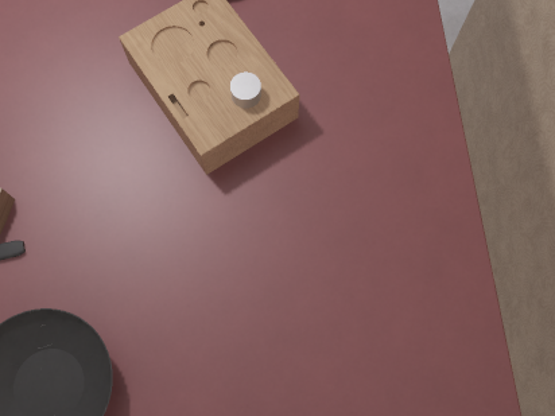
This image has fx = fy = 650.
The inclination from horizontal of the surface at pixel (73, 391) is 0 deg.
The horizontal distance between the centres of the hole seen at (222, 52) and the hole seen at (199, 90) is 5cm.
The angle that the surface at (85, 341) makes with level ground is 40 deg.
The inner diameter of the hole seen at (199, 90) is 2cm.
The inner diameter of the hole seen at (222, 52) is 3cm.
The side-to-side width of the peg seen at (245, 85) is 3cm.
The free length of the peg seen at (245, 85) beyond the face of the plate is 2cm.
